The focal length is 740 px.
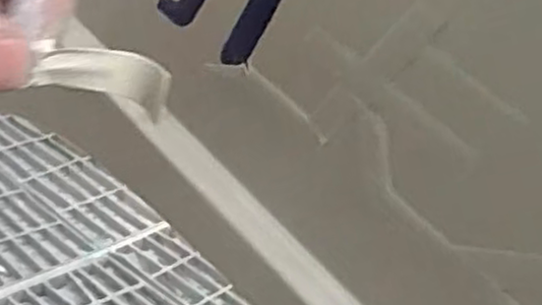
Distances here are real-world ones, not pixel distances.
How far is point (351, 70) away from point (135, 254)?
4.849ft

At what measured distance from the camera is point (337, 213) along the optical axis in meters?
0.236

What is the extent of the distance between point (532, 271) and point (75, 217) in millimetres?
1671

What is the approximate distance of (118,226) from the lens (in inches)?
70.50

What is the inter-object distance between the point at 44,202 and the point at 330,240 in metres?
1.689

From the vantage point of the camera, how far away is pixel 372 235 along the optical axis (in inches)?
9.05

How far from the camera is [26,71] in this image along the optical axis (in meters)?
0.159

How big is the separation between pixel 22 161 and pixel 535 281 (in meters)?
1.951

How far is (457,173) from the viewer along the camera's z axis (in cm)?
20.6

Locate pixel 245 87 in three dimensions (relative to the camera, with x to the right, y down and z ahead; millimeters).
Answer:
(-8, -21, 243)

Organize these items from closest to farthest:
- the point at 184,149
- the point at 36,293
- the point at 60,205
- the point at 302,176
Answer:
1. the point at 302,176
2. the point at 184,149
3. the point at 36,293
4. the point at 60,205

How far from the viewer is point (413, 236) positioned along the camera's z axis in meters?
0.219

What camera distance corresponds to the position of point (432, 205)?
8.38 inches

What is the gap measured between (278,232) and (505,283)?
0.254 ft

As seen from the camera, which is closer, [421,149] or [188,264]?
[421,149]

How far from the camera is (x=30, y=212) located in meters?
1.804

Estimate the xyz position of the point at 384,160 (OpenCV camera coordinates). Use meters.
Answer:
(0.033, 0.002, 0.219)

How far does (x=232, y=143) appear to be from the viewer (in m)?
0.255

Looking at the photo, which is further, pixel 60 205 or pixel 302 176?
pixel 60 205

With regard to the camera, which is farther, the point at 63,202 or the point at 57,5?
the point at 63,202

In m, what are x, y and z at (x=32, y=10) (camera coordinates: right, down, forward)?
(-0.052, -0.031, 0.160)

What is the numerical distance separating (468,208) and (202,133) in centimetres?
9.8

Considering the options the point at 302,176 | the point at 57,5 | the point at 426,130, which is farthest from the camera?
the point at 302,176
